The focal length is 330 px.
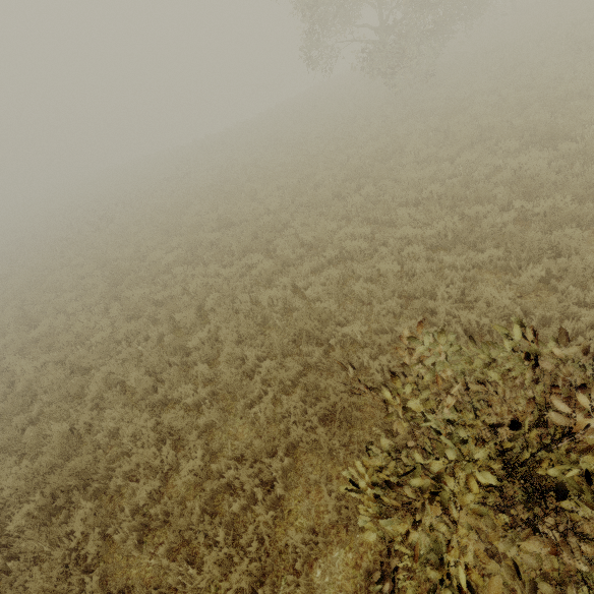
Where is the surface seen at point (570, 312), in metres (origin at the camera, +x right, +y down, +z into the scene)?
(4.19, 0.24, 5.11)

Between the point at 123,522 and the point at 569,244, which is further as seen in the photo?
the point at 569,244

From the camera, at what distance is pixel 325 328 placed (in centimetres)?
672

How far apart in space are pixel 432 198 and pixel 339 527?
8.20 m

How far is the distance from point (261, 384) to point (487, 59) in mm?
20428

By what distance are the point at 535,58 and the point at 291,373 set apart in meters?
18.4

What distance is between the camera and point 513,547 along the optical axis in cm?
187

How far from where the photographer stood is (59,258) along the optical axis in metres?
18.0

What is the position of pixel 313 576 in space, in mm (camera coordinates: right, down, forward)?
(196, 3330, 3907)

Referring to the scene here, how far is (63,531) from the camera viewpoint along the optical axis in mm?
5142

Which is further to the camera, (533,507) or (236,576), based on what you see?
(236,576)

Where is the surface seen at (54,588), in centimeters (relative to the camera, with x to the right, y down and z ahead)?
(-328, 393, 433)

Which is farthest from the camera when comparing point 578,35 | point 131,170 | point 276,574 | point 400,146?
point 131,170

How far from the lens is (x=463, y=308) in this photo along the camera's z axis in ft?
18.7

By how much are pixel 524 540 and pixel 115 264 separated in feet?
48.9

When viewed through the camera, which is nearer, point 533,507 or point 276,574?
point 533,507

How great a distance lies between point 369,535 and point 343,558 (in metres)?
1.73

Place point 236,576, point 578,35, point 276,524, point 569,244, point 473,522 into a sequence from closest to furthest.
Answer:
1. point 473,522
2. point 236,576
3. point 276,524
4. point 569,244
5. point 578,35

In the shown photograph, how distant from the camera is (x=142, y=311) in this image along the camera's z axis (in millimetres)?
9842

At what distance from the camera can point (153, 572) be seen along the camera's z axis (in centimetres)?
444

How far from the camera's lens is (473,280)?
6.49 metres

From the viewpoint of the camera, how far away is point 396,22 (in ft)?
56.0

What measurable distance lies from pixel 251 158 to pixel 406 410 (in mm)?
19673
